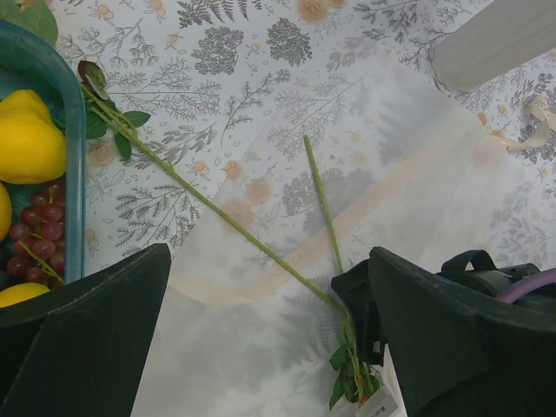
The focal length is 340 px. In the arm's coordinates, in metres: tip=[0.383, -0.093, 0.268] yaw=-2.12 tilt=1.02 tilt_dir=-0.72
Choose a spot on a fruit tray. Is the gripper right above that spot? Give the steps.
Fruit tray: pixel (31, 65)
Spot straight below the gripper: (213, 251)
Gap right in the image ≈ -0.171 m
Gap up in the image ≈ 0.163 m
Image right, in the arm's axes = (cos(yaw), sin(yaw)) = (cos(-2.12), sin(-2.12)) = (-0.522, -0.853)
Image up, in the arm's axes = (-sin(yaw), cos(yaw)) = (0.853, -0.522)
Move = gap right * image right + gap up * image up = -0.171 * (-0.522, -0.853) + 0.163 * (0.853, -0.522) = (0.228, 0.061) m
Target = tip + move = (0.383, -0.093) + (0.228, 0.061) = (0.611, -0.032) m
Length of the move = sqrt(0.228^2 + 0.061^2) = 0.236 m
Lined up (within 0.02 m)? 0.236 >= 0.02, so no
